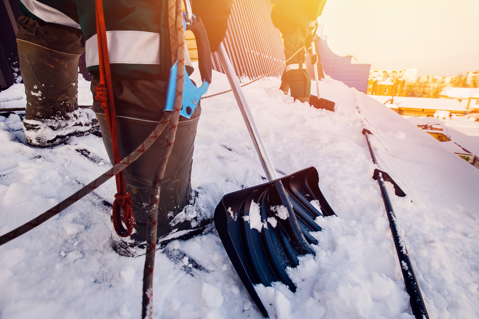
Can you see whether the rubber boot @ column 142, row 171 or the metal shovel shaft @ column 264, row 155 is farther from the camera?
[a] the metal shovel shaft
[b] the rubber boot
a

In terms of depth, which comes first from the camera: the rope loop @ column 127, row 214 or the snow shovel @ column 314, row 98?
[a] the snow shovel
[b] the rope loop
b

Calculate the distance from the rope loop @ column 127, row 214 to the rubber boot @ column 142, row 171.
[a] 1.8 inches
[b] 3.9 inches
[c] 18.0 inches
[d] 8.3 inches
b

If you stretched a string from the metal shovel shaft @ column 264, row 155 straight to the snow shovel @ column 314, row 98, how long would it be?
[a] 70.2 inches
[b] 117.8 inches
a

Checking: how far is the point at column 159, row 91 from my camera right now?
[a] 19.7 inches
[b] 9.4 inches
a

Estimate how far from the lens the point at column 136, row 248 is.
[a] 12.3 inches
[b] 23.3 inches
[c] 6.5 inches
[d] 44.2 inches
b

